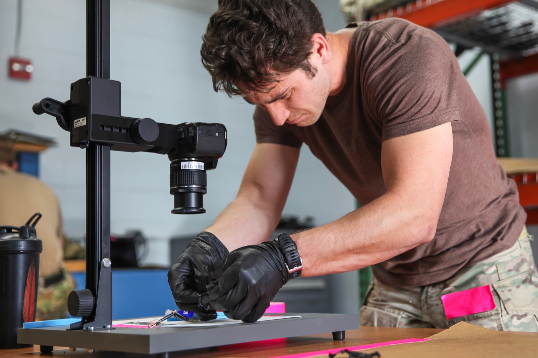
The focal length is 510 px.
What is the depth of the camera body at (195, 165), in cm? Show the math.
Edge pixels: (205, 122), (176, 213)
Real size ≈ 14.5 cm
Size in pixels = √((205 − 176)² + (213 − 122)²) = 96 px
Depth = focal length × real size ÷ size in pixels = 510 × 14.5 ÷ 96 = 77.0 cm
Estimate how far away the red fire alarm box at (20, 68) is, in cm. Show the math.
Edge pixels: (8, 68), (33, 68)
Real size ≈ 16.2 cm
Size in pixels = 33 − 8 = 25 px
Depth = focal length × real size ÷ size in pixels = 510 × 16.2 ÷ 25 = 330.5 cm
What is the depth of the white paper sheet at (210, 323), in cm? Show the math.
Edge pixels: (114, 323), (301, 317)
Real size ≈ 27.3 cm
Size in pixels = √((301 − 114)² + (323 − 317)²) = 187 px
Depth = focal length × real size ÷ size in pixels = 510 × 27.3 ÷ 187 = 74.5 cm
